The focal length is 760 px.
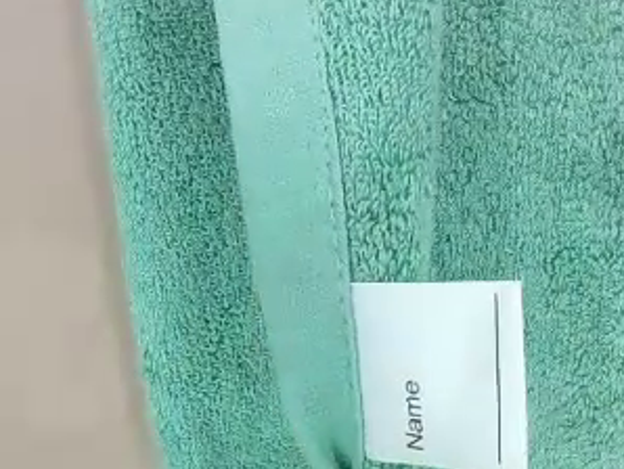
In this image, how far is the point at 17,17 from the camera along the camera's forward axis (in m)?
0.194

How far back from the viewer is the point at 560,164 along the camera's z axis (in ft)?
0.616

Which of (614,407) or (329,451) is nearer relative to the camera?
(329,451)

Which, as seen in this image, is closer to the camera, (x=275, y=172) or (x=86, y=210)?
(x=275, y=172)

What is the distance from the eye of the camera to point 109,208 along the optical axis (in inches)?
8.01

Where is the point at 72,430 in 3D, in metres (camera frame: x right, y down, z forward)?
(-0.074, 0.059, 0.220)

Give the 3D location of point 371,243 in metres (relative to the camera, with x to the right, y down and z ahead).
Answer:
(0.011, 0.002, 0.143)

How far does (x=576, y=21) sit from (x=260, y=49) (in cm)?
8.6

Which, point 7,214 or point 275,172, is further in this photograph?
point 7,214

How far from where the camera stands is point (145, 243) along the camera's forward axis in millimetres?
201

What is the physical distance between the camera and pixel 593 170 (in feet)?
0.614

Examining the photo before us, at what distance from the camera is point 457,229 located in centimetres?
19.4

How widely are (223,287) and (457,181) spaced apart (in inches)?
2.67

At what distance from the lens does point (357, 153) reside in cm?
14.4

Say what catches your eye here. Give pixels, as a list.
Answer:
- white name label [440, 377]

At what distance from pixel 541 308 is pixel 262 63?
0.102 m

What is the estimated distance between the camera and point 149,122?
0.636ft

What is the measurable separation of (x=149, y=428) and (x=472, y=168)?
4.68 inches
